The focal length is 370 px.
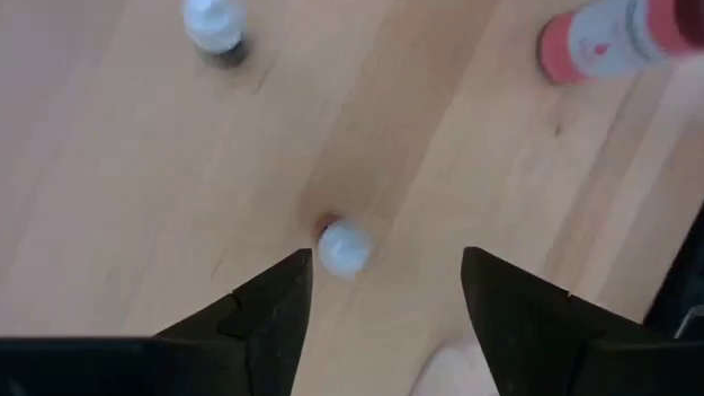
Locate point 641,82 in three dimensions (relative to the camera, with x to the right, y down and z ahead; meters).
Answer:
(0.162, -0.064, 0.200)

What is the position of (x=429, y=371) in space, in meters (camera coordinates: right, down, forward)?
(0.042, 0.094, 0.194)

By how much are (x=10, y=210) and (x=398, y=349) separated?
0.183 metres

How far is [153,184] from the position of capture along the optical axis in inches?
6.19

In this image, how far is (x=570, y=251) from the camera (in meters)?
0.205

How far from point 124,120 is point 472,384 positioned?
0.712ft

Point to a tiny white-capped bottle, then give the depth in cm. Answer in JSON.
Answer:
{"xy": [345, 249], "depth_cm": 13.6}

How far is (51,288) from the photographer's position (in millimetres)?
154

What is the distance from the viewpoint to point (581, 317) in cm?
6.3

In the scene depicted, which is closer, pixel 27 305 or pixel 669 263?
pixel 27 305

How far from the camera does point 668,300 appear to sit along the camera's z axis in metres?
0.223

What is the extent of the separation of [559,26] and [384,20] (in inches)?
3.39

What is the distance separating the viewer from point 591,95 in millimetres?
195

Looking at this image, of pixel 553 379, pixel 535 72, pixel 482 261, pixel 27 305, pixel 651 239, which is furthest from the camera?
pixel 651 239

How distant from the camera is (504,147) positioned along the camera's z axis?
188mm

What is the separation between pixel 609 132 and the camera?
0.200 metres

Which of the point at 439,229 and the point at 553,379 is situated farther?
the point at 439,229

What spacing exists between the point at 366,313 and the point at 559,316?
12.9cm
